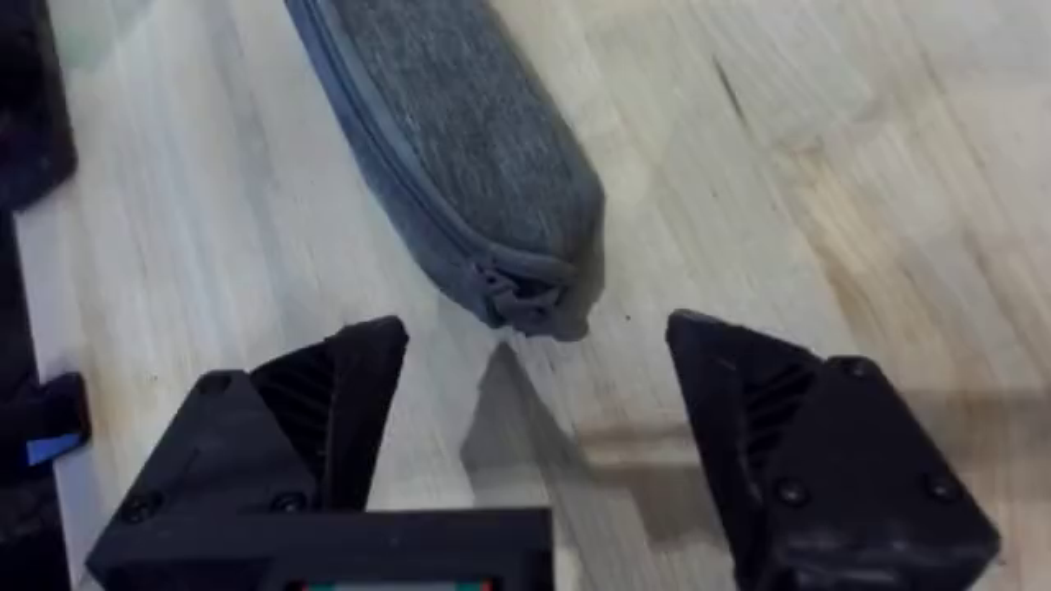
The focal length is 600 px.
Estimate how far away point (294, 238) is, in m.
0.324
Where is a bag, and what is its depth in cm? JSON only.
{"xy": [480, 174], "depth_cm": 21.0}
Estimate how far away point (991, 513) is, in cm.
20.0
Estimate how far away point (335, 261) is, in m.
0.312
